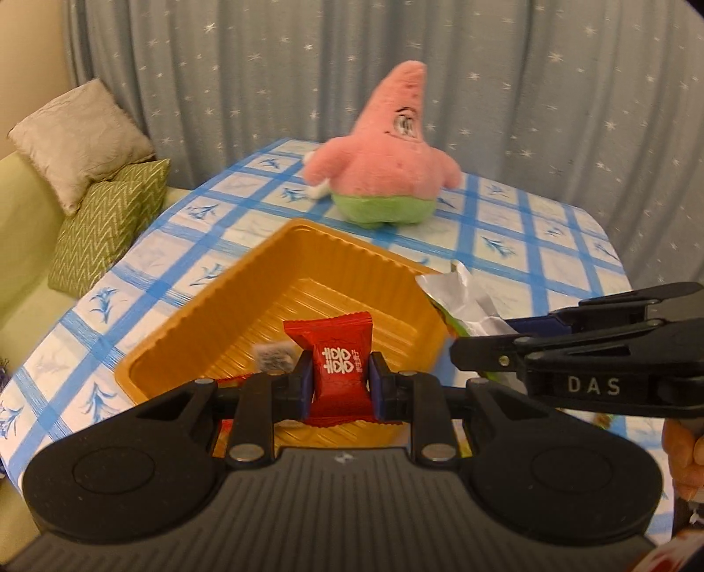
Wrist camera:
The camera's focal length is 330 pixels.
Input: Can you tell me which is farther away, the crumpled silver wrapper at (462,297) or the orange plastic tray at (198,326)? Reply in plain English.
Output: Comparing how far the crumpled silver wrapper at (462,297) and the orange plastic tray at (198,326) are from the camera, the farther is the orange plastic tray.
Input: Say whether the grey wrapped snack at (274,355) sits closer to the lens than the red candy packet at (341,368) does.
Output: No
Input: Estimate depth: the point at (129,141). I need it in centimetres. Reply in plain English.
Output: Along the camera's viewing axis, the point at (129,141) is 89.5 cm out.
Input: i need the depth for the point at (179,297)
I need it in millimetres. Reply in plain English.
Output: Measured from the camera, the point at (179,297) is 368 mm away.
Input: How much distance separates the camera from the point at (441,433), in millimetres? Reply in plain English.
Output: Measured from the camera, the point at (441,433) is 66 mm away.
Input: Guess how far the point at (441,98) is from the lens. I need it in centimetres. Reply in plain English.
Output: From where the picture was taken, the point at (441,98) is about 62.9 cm away.
